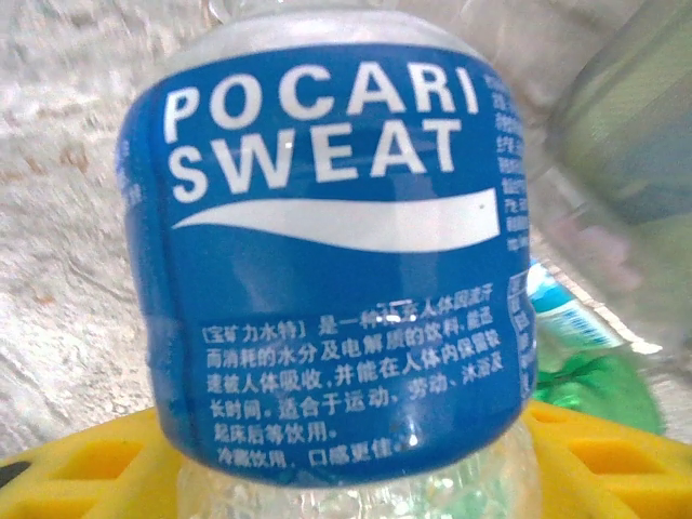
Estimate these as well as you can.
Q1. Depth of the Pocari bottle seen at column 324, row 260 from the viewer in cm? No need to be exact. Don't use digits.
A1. five centimetres

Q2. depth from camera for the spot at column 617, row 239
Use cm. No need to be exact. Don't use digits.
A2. twenty-one centimetres

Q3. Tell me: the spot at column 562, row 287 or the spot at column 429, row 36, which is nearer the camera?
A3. the spot at column 429, row 36

